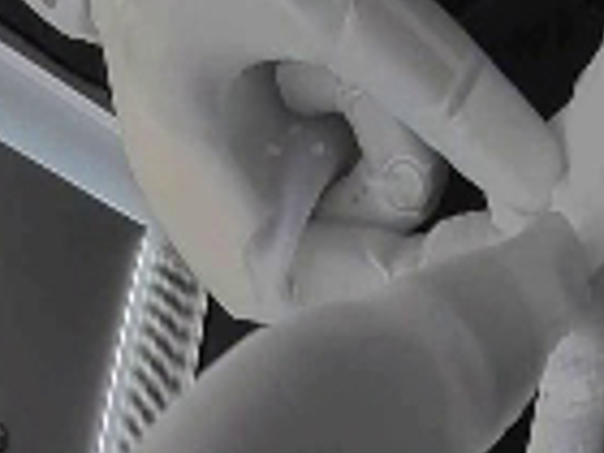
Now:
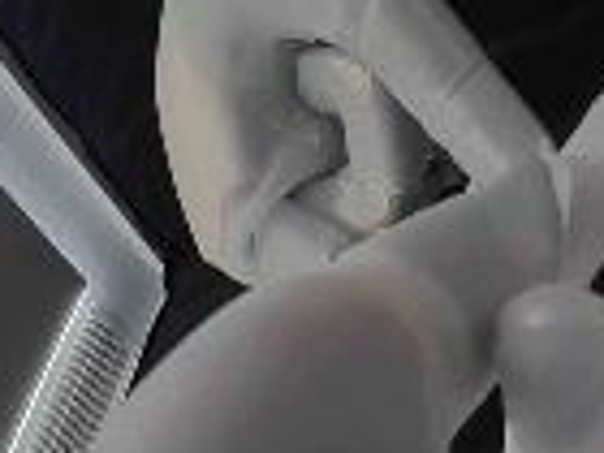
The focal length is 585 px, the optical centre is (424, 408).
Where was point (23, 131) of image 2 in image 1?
[52, 107]
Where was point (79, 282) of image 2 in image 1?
[138, 230]
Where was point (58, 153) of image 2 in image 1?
[90, 113]
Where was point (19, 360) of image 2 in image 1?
[98, 321]
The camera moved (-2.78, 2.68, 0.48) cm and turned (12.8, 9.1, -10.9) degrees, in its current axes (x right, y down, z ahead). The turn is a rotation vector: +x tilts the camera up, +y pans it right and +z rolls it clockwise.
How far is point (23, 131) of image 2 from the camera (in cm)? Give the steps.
Match in image 1: (52, 107)
Lens distortion: too large to triangulate
Estimated depth: about 120.9 cm
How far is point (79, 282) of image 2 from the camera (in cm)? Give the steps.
Match in image 1: (138, 230)
Lens distortion: too large to triangulate
Estimated depth: about 132.6 cm
